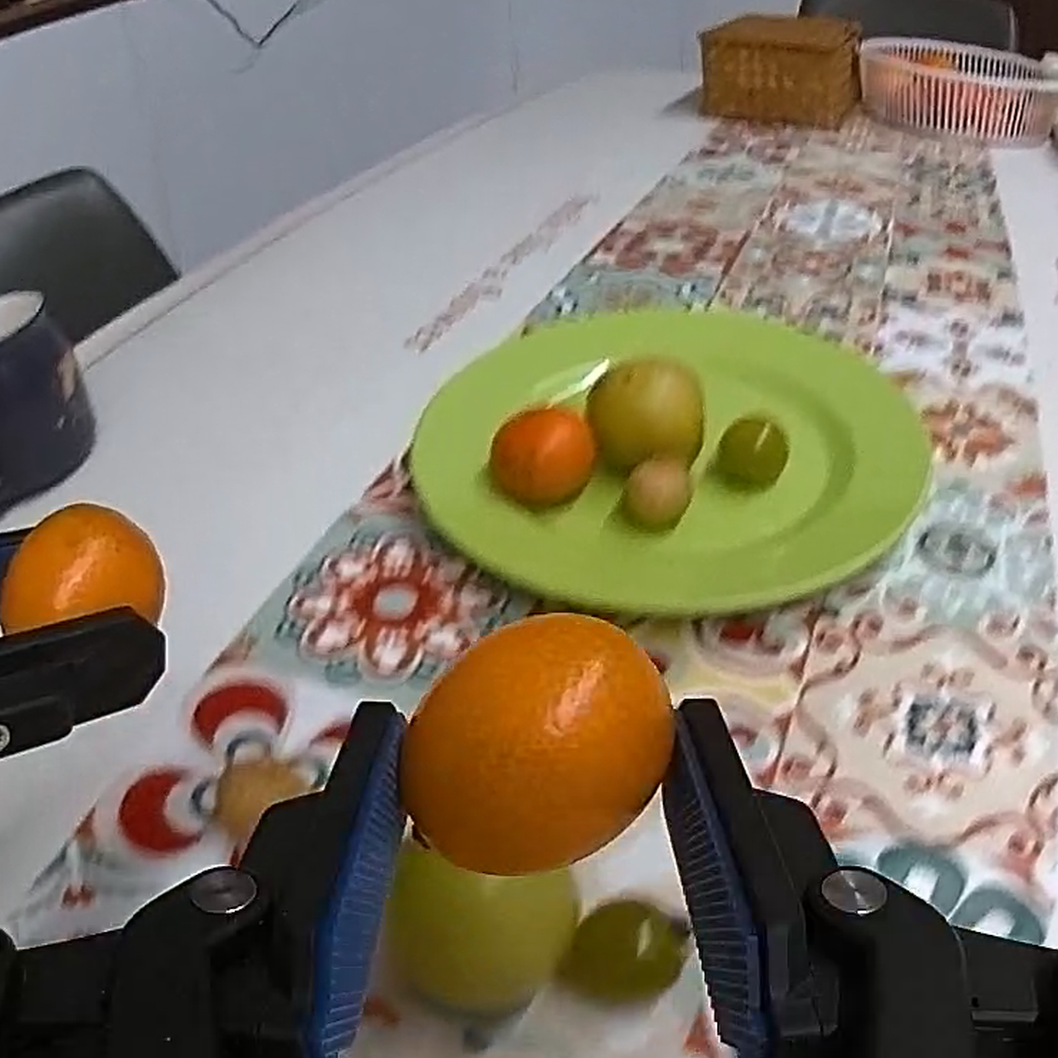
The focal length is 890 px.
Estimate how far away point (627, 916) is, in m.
0.194
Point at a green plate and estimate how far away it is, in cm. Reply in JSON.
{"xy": [852, 487], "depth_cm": 34.0}
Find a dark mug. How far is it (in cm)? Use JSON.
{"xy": [2, 390], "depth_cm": 36.9}
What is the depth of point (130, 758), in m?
0.271
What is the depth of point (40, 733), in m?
0.116
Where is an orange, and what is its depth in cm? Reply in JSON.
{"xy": [534, 752], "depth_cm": 10.1}
